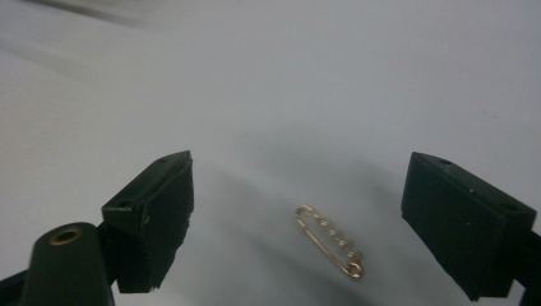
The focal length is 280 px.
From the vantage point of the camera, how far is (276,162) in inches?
5.93

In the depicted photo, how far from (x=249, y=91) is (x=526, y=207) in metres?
0.149

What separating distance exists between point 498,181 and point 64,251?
167mm

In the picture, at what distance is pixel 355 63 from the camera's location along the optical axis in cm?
18.4

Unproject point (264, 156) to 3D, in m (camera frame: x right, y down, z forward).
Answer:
(-0.003, 0.001, 0.154)

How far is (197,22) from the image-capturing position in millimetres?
235

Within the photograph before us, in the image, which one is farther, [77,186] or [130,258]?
[77,186]

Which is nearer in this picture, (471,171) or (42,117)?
(471,171)

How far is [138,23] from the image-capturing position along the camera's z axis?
0.246 m

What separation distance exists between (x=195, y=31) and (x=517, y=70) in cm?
22.4

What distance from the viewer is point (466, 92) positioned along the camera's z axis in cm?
15.9

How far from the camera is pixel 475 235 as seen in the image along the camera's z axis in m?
0.069

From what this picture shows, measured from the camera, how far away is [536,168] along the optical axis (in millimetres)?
130

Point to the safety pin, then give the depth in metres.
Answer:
(328,241), 0.125 metres

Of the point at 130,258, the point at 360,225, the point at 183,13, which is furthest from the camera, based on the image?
the point at 183,13

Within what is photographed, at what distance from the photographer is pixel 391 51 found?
0.608 feet

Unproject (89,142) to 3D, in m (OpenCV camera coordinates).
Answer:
(-0.115, -0.007, 0.176)

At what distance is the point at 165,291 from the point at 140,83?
145 millimetres
